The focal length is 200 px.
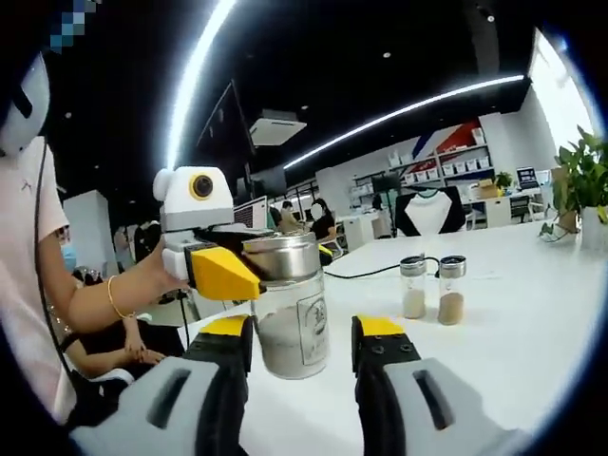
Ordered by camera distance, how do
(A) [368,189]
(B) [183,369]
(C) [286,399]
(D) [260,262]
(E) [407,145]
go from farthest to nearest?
(A) [368,189] → (E) [407,145] → (C) [286,399] → (D) [260,262] → (B) [183,369]

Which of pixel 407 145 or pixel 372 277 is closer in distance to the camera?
pixel 372 277

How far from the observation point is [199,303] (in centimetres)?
192.8

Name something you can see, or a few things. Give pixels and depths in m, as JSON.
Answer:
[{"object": "bottle", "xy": [293, 323], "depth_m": 0.093}]

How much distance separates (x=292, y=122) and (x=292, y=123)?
0.062m

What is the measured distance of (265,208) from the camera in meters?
0.801

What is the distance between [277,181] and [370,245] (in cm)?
132.2

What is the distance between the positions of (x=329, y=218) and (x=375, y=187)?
6.361 feet

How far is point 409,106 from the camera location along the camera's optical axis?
2.736 metres

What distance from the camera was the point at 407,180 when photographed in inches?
182.69

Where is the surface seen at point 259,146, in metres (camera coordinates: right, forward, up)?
(-0.885, 4.025, 1.745)

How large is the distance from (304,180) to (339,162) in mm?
1266

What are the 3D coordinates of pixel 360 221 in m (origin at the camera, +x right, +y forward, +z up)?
(1.049, 3.422, 0.101)

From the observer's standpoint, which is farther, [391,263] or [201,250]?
[391,263]

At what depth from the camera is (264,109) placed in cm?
264.3

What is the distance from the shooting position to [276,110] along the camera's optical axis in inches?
109.55

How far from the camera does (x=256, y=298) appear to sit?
0.273 ft

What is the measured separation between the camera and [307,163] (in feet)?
19.870
